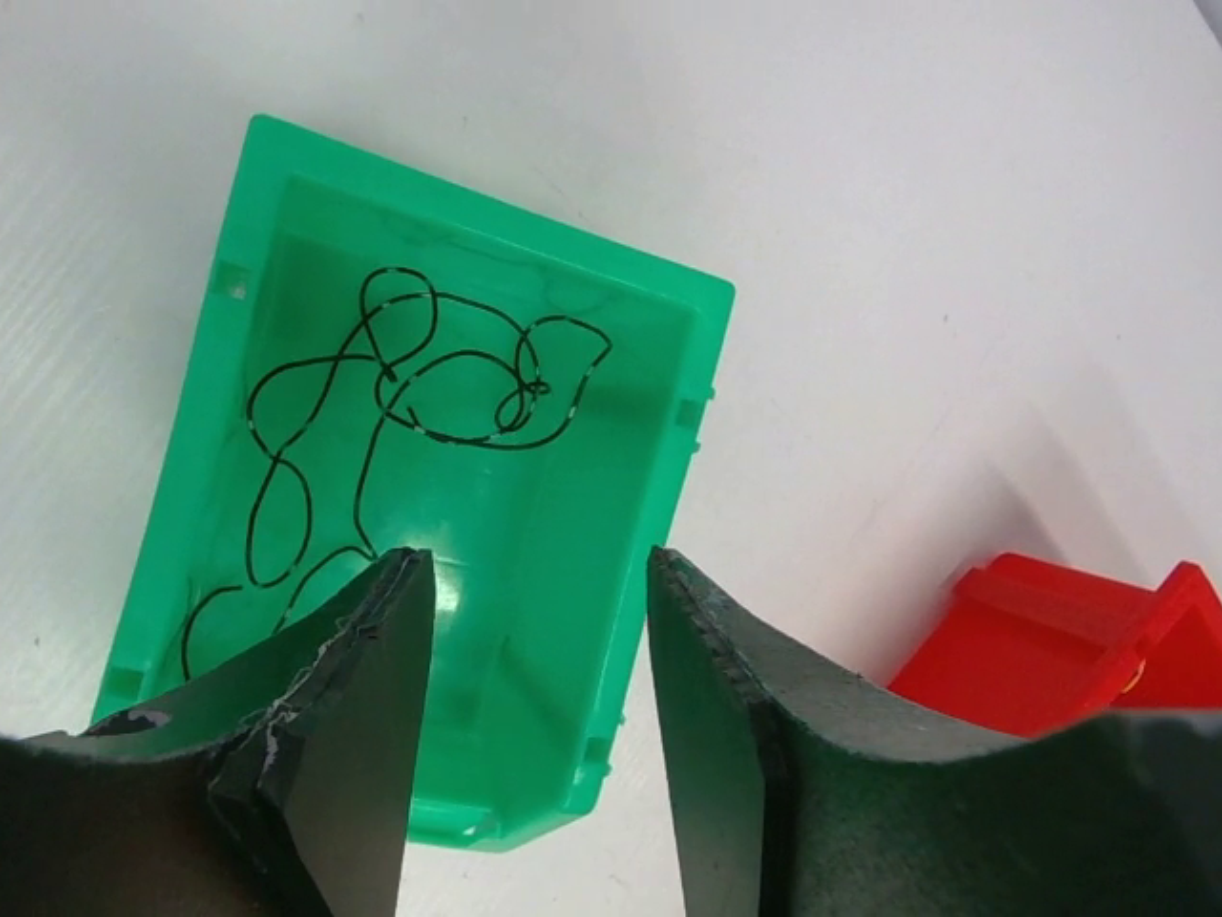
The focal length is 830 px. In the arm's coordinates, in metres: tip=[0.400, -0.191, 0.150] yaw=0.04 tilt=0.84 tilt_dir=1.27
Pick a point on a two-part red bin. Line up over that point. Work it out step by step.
Two-part red bin: at (1062, 644)
Where the gripper would land: (412, 493)
Gap right in the image ≈ 0.217 m
Gap up in the image ≈ -0.058 m
Image right, in the arm's axes = (cos(yaw), sin(yaw)) = (cos(0.04), sin(0.04)) = (0.999, 0.040)
Image up, in the arm's axes = (-sin(yaw), cos(yaw)) = (-0.040, 0.999)
Move = gap right · image right + gap up · image up = 0.217 · (0.999, 0.040) + (-0.058) · (-0.040, 0.999) = (0.219, -0.049) m
New position = tip + move = (0.400, -0.191) + (0.219, -0.049) = (0.619, -0.240) m
Distance to move = √(0.219² + (-0.049)²) = 0.224 m
Lined up to begin with (within 0.02 m)? 0.224 ≥ 0.02, so no
